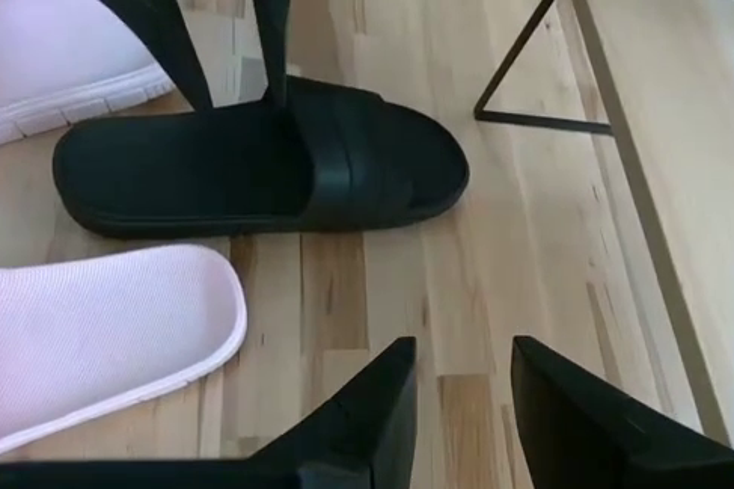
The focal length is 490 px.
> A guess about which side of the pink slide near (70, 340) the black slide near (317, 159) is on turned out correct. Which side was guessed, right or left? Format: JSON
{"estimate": "right"}
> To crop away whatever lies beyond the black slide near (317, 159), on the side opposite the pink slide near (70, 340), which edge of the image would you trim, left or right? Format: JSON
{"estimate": "right"}
